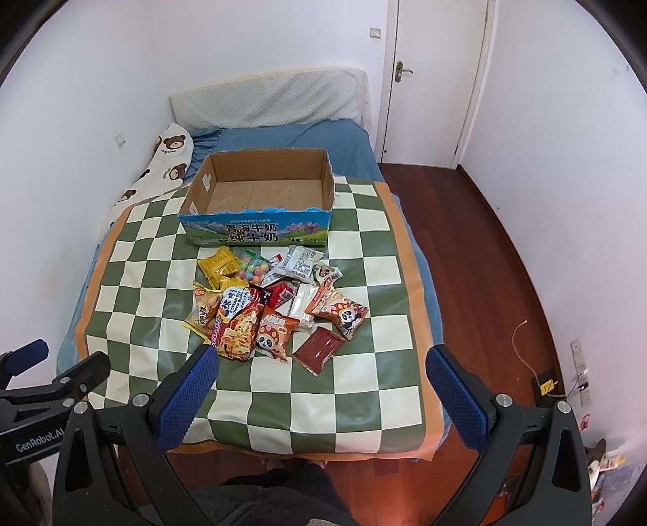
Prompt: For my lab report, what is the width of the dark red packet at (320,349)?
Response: About 0.05 m across.

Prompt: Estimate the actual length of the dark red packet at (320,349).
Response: About 0.08 m, I think.

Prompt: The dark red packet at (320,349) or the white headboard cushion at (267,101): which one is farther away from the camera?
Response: The more distant is the white headboard cushion.

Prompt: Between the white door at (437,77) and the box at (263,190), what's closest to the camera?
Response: Going with the box.

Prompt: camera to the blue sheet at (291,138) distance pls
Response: About 1.45 m from the camera.

